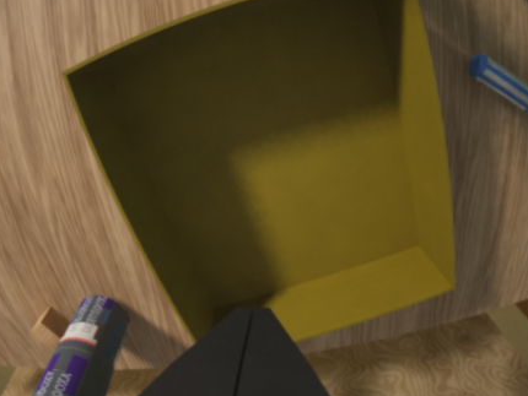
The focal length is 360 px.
Depth-wise, along the approach, the screwdriver at (508, 86) lies in front of the fingers by 15.8 cm.
Depth-wise, along the approach, point (119, 308) lies in front of the fingers by 15.1 cm.
Depth-wise, along the approach, the can at (80, 372) lies in front of the fingers by 6.5 cm.
Depth-wise, along the approach, the bin at (280, 152) lies in front of the fingers by 16.3 cm.
Depth-wise, along the approach, the cube at (50, 327) lies in front of the fingers by 13.1 cm.
